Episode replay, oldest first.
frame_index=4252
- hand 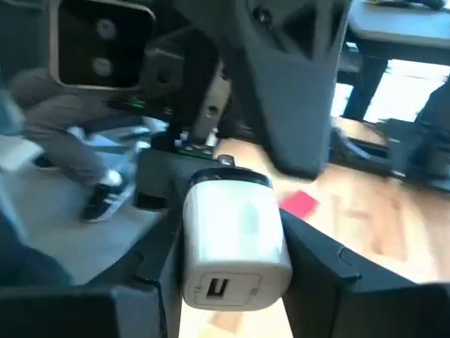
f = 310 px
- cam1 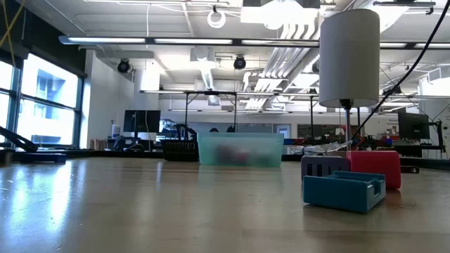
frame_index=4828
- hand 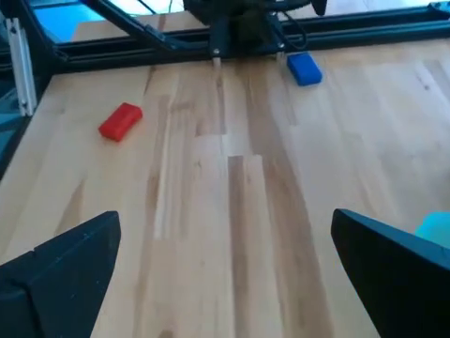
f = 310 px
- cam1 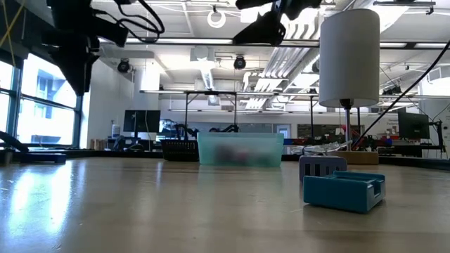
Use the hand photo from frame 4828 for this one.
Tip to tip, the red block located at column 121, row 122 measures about 0.067 metres.
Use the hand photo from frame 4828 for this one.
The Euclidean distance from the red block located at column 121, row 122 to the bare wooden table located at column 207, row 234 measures 0.212 metres.
